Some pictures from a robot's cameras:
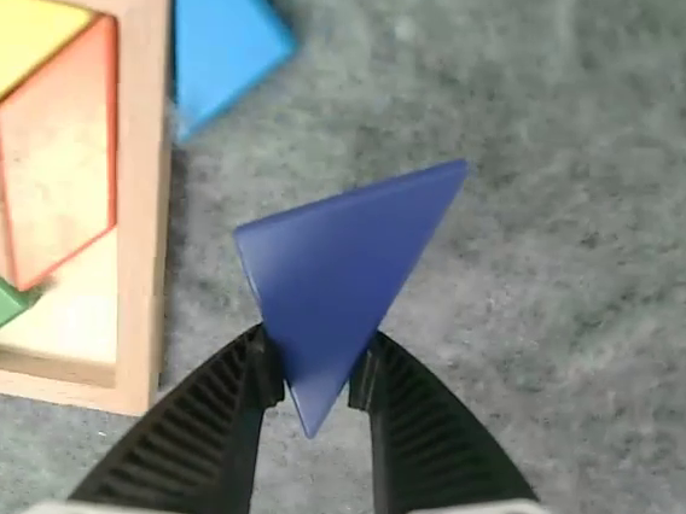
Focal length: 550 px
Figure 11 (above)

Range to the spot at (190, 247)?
146mm.
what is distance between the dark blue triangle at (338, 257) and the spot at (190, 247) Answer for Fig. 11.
59mm.
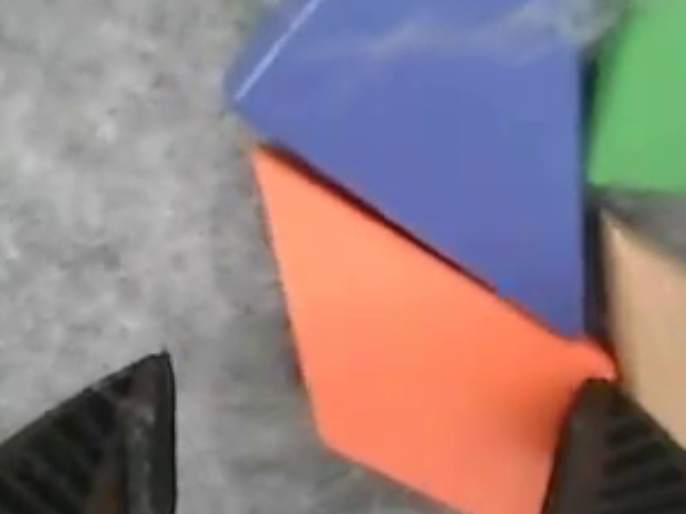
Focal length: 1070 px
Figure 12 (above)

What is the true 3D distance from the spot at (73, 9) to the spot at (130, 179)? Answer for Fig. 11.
37mm.
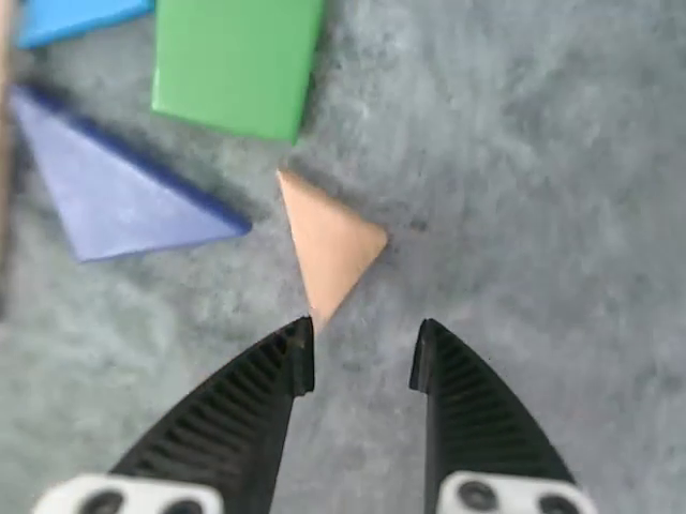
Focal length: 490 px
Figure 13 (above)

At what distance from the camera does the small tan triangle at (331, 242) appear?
128mm.
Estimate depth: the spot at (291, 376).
109mm.
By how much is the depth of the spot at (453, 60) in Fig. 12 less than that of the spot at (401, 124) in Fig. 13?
20mm.
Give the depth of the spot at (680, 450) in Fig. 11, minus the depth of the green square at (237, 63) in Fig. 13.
62mm.
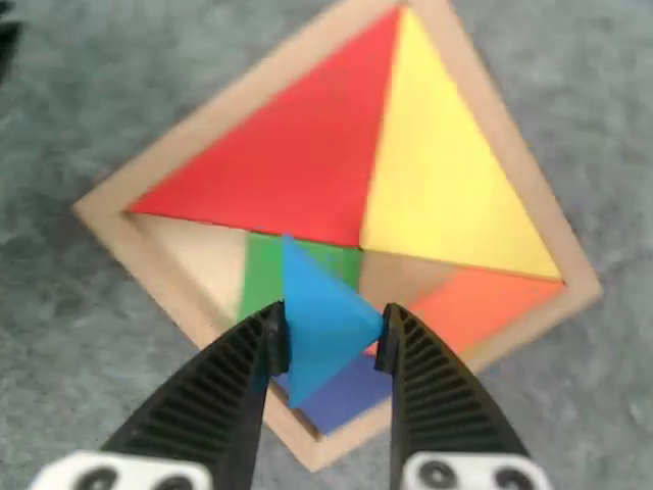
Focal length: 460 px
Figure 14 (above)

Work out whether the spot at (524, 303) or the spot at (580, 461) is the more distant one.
The spot at (580, 461).
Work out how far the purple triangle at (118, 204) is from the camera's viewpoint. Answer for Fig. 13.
125mm.
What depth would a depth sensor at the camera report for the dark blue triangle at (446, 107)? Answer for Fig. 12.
104mm.
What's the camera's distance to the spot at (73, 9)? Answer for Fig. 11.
108mm.
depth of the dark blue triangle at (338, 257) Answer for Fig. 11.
103mm.
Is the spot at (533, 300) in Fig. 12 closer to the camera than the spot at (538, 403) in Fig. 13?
Yep.
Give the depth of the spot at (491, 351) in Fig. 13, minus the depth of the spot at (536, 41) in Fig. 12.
46mm.
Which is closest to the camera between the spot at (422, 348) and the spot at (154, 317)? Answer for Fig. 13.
The spot at (422, 348).
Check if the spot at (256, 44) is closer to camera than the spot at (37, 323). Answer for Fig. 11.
Yep.
